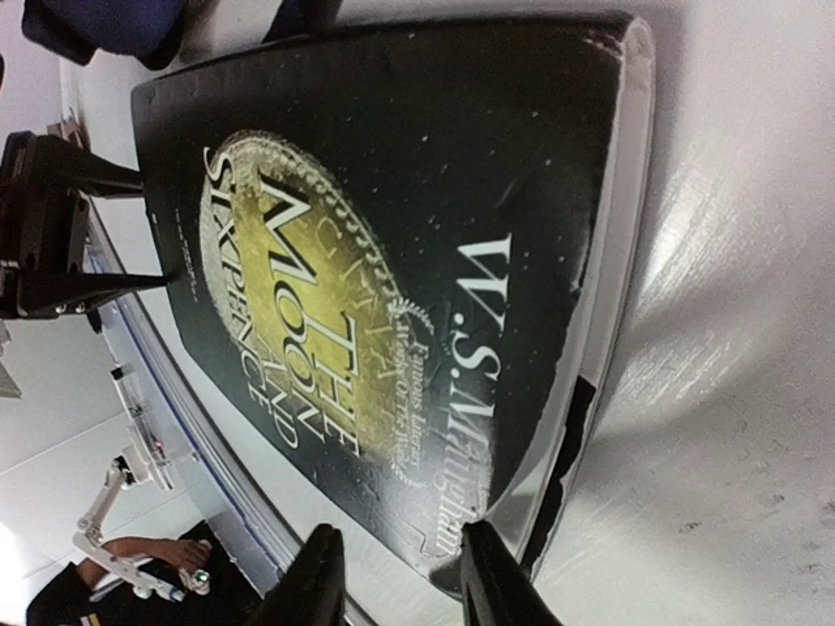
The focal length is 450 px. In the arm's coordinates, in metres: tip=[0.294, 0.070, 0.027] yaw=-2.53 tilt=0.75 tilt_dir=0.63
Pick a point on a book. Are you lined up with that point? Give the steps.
Book: at (395, 209)
Where the gripper would land, going straight down: (463, 497)
Offset right in the picture ≈ -0.020 m
Offset up in the picture ≈ 0.068 m
Picture right, in the arm's axes = (cos(yaw), sin(yaw)) = (cos(-2.53), sin(-2.53)) = (-0.819, -0.574)
Picture up, in the arm's axes = (-sin(yaw), cos(yaw)) = (0.574, -0.819)
Move = offset right * picture right + offset up * picture up = -0.020 * (-0.819, -0.574) + 0.068 * (0.574, -0.819) = (0.055, -0.044) m
Goal = tip + move = (0.294, 0.070) + (0.055, -0.044) = (0.349, 0.026) m
Distance to move = sqrt(0.055^2 + (-0.044)^2) = 0.070 m
Lined up (within 0.02 m)? 0.070 >= 0.02, so no
